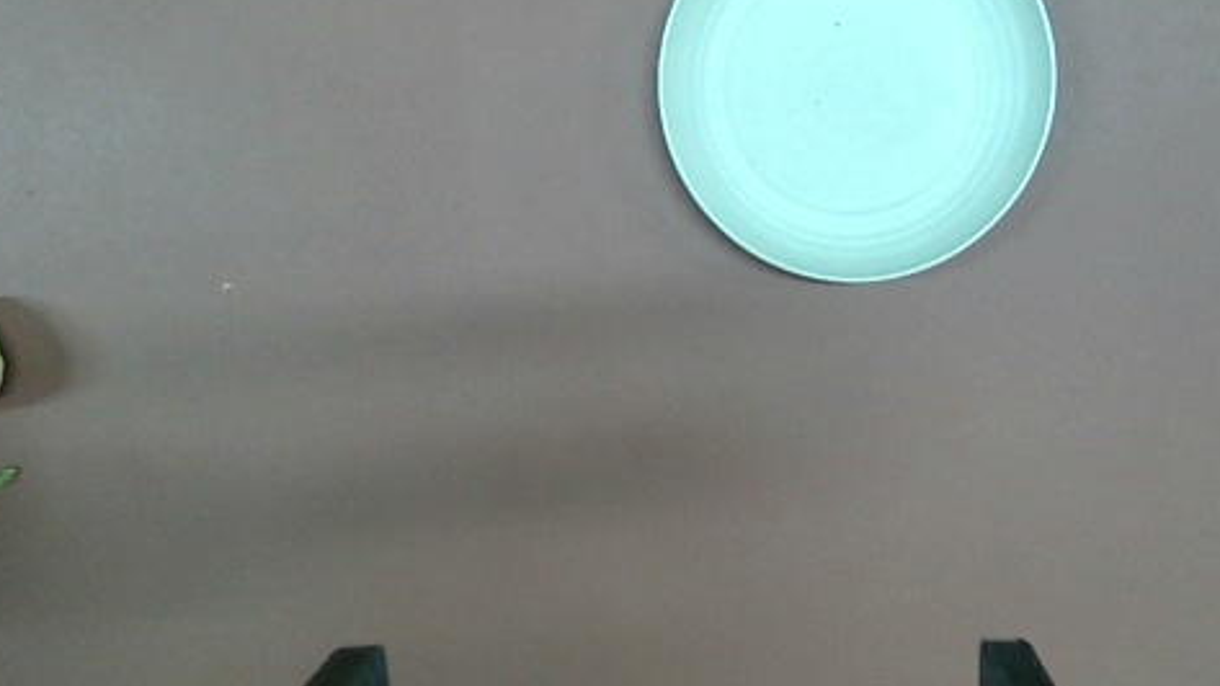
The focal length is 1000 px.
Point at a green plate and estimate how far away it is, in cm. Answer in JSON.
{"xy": [855, 78], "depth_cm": 58.0}
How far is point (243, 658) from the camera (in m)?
0.630
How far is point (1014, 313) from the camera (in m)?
0.603
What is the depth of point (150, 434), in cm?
61.1
